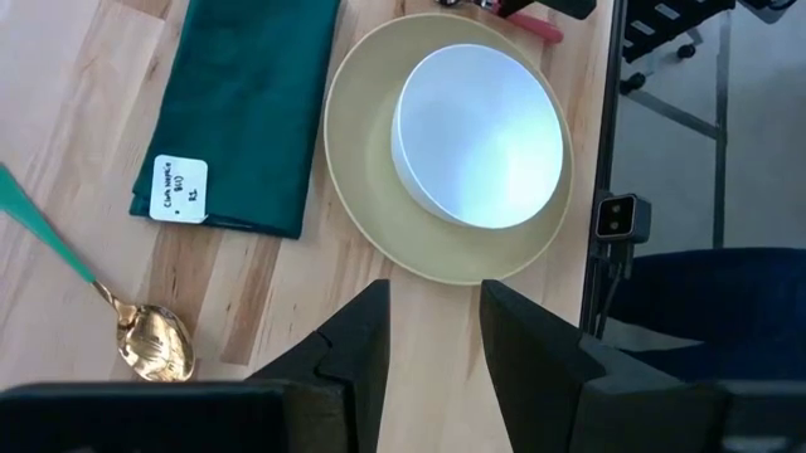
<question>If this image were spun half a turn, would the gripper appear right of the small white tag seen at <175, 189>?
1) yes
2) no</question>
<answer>2</answer>
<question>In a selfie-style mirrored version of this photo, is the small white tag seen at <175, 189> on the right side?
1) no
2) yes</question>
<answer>2</answer>
